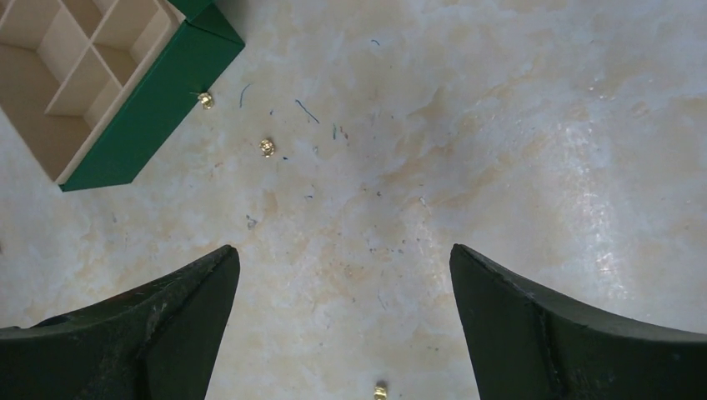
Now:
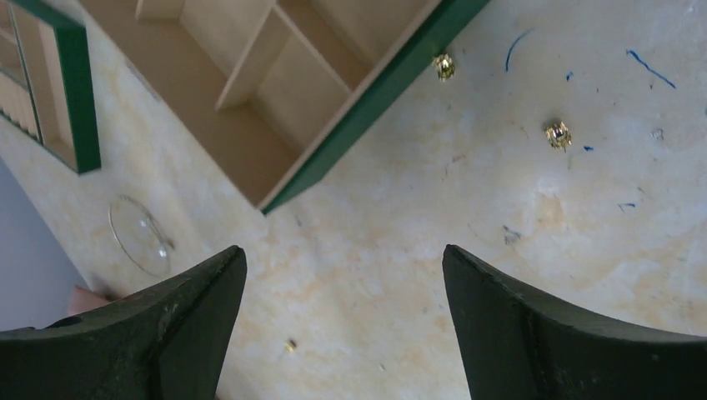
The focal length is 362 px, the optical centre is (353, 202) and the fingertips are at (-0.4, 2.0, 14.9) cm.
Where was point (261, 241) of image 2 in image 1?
[82, 239]
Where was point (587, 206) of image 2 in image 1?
[289, 198]
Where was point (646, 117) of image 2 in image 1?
[309, 139]
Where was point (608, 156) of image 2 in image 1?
[295, 163]
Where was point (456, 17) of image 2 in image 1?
[210, 71]
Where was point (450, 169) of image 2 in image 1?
[214, 172]
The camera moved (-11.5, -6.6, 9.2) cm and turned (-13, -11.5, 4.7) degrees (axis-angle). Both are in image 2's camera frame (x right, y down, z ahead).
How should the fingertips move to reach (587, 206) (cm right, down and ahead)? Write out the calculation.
In image 1: (289, 198)
Lens distortion: small
Without the rotation = (289, 198) rotated by (13, 11.5, -4.7) degrees = (358, 117)
Disparity in x = 358 - 587 = -229 px
Pixels from centre = 358 - 353 = 5 px
Depth = (focal length × move right - pixels from centre × move ahead) / disparity = (362 × (-11.5) - 5 × 9.2) / (-229) = (-4163 - 46) / (-229) = -4209 / (-229) = 18.4 cm
Right of the camera = (x - centre x) × depth / focal length = (587 - 353) × 18.4 / 362 = 11.9 cm
Down from the camera = (y - centre y) × depth / focal length = (206 - 202) × 18.4 / 362 = 0.2 cm
Offset = (right, down, depth) - fingertips = (11.9, 0.2, 18.4) - (-0.4, 2.0, 14.9) = (12.3, -1.8, 3.5) cm
Would the fingertips close on that exact spot? no
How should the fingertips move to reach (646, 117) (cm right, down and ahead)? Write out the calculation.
In image 1: (309, 139)
Lens distortion: small
Without the rotation = (309, 139) rotated by (13, 11.5, -4.7) degrees = (373, 51)
Disparity in x = 373 - 646 = -273 px
Pixels from centre = 373 - 353 = 20 px
Depth = (focal length × move right - pixels from centre × move ahead) / disparity = (362 × (-11.5) - 20 × 9.2) / (-273) = (-4163 - 184) / (-273) = -4347 / (-273) = 15.9 cm
Right of the camera ≈ 13.1 cm
Down from the camera ≈ -3.8 cm
Offset = (right, down, depth) - fingertips = (13.1, -3.8, 15.9) - (-0.4, 2.0, 14.9) = (13.5, -5.8, 1.0) cm
Would the fingertips close on that exact spot? no
